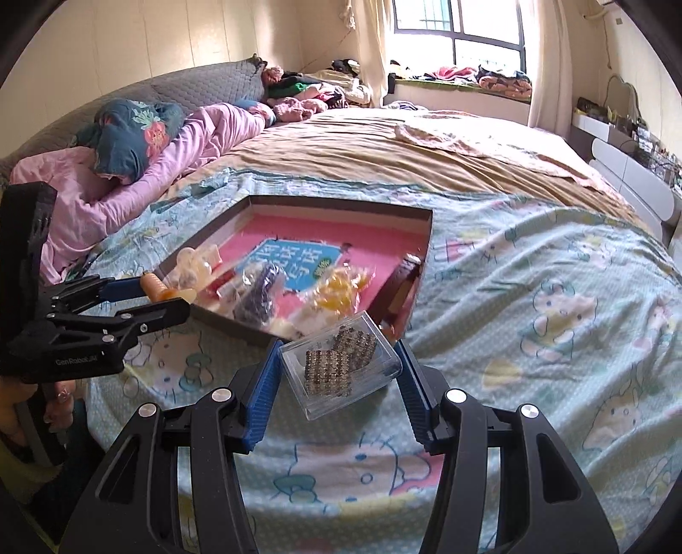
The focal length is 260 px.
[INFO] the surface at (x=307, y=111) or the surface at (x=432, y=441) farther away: The surface at (x=307, y=111)
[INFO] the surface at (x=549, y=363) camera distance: 17 centimeters
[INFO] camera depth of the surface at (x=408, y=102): 206 centimeters
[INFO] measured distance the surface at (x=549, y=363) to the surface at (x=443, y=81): 292 centimeters
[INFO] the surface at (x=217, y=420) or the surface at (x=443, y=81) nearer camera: The surface at (x=217, y=420)
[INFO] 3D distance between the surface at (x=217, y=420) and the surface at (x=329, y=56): 311 centimeters
